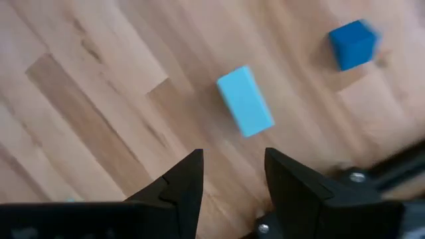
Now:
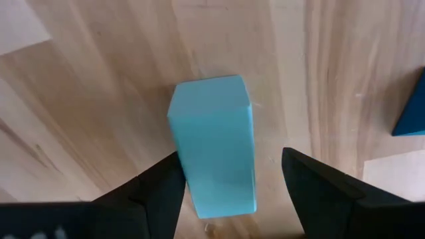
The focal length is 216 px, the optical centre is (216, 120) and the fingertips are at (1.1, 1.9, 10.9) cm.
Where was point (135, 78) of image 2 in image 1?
[200, 83]
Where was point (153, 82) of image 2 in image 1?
[208, 83]
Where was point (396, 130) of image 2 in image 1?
[342, 66]
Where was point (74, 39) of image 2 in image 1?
[176, 74]
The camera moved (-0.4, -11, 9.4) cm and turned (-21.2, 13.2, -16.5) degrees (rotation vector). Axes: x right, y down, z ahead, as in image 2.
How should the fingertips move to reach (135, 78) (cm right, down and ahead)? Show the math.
Match in image 1: (200, 83)
Lens distortion: small
Without the rotation = (200, 83) rotated by (21.2, -13.2, 16.5) degrees = (169, -24)
Parallax in y = -24 - 78 = -102 px
Pixels from centre = -24 - 120 = -144 px
Depth = (focal length × move down - pixels from centre × move ahead) / parallax = (216 × (-11) - (-144) × 9.4) / (-102) = (-2376 - (-1353.6)) / (-102) = -1022.4 / (-102) = 10.0 cm
Right of the camera = (x - centre x) × depth / focal length = (135 - 216) × 10.0 / 216 = -3.8 cm
Down from the camera = (y - centre y) × depth / focal length = (78 - 120) × 10.0 / 216 = -1.9 cm
Offset = (right, down, depth) - fingertips = (-3.8, -1.9, 10.0) - (1.1, 1.9, 10.9) = (-4.9, -3.8, -0.9) cm
If I closed now, would that point be between the fingertips? no
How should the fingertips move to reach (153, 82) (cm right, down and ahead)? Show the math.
Match in image 1: (208, 83)
Lens distortion: small
Without the rotation = (208, 83) rotated by (21.2, -13.2, 16.5) degrees = (178, -20)
Parallax in y = -20 - 82 = -102 px
Pixels from centre = -20 - 120 = -140 px
Depth = (focal length × move down - pixels from centre × move ahead) / parallax = (216 × (-11) - (-140) × 9.4) / (-102) = (-2376 - (-1316)) / (-102) = -1060 / (-102) = 10.4 cm
Right of the camera = (x - centre x) × depth / focal length = (153 - 216) × 10.4 / 216 = -3.0 cm
Down from the camera = (y - centre y) × depth / focal length = (82 - 120) × 10.4 / 216 = -1.8 cm
Offset = (right, down, depth) - fingertips = (-3.0, -1.8, 10.4) - (1.1, 1.9, 10.9) = (-4.1, -3.7, -0.5) cm
If I closed now, would that point be between the fingertips? no
